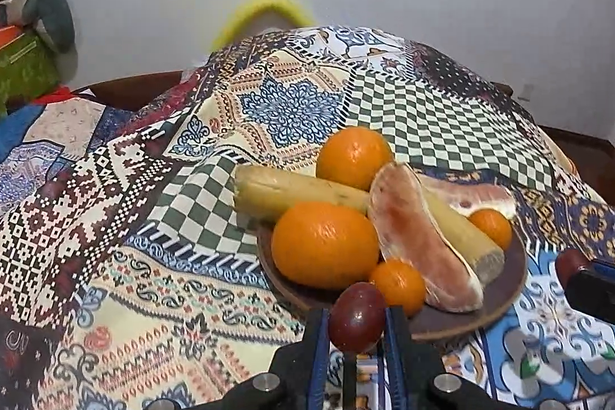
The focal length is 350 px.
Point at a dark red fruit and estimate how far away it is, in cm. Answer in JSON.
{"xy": [359, 312], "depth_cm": 11.5}
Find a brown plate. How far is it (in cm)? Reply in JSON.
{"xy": [431, 324], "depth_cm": 18.7}
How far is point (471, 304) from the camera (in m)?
0.187
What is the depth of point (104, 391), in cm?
12.9
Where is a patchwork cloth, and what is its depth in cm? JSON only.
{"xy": [121, 288], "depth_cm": 16.6}
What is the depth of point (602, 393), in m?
0.172
